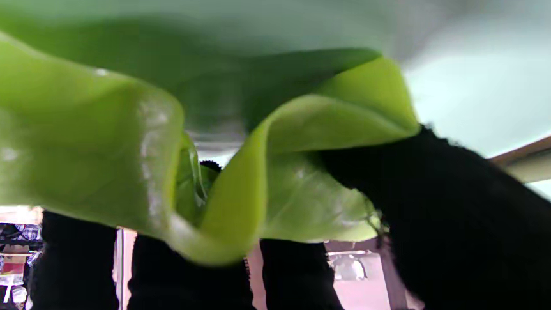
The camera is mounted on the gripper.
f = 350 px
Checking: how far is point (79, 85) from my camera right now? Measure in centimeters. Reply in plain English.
The range from the camera to point (79, 85) is 6.4 cm.
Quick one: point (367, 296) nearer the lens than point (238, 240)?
no
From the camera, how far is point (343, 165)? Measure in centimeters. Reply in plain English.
In camera coordinates, point (343, 165) has a depth of 7.4 cm.
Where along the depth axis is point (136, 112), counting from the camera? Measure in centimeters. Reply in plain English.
The camera's distance to point (136, 112) comes out to 6.9 cm.
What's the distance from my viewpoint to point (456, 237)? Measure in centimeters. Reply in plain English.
Point (456, 237) is at a depth of 5.4 cm.
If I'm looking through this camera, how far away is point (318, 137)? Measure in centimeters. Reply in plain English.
The estimated depth of point (318, 137) from the camera is 7.0 cm.
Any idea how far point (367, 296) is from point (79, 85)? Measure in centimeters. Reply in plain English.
Between point (367, 296) and point (79, 85), the distance is 46.8 cm.
